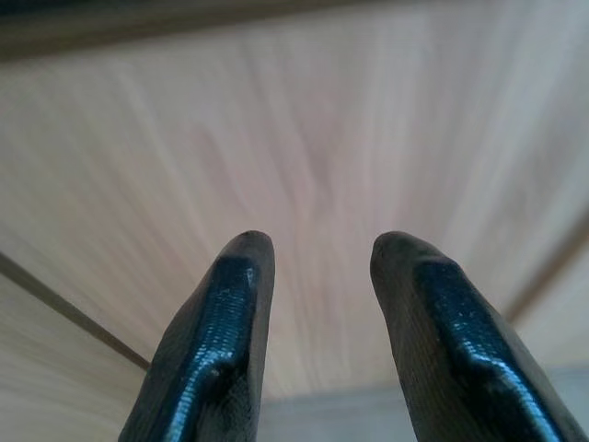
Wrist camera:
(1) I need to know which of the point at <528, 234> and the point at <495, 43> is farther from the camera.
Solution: The point at <528, 234>.
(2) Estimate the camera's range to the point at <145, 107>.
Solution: 18.8 centimetres.
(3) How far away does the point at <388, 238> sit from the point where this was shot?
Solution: 9.7 centimetres.
